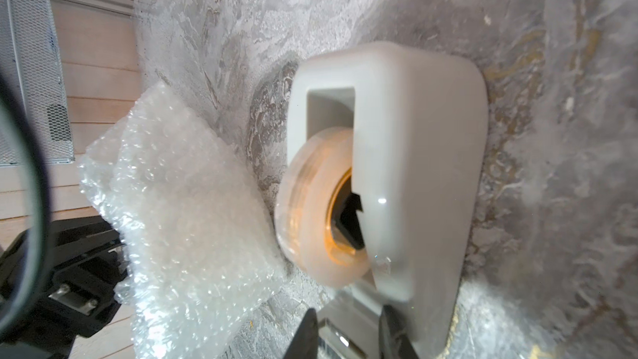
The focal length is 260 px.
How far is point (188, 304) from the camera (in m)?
0.159
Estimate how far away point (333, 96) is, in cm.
8.5
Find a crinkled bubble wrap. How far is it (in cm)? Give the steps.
Location: (168, 184)
Opposite edges: (142, 95), (222, 351)
Apparent size = sqrt((222 - 142)^2 + (351 - 95)^2) = 268 px
True size ≈ 17.8 cm
Depth = focal length * true size / apparent size = 260 * 17.8 / 268 = 17.3 cm
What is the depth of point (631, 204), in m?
0.070
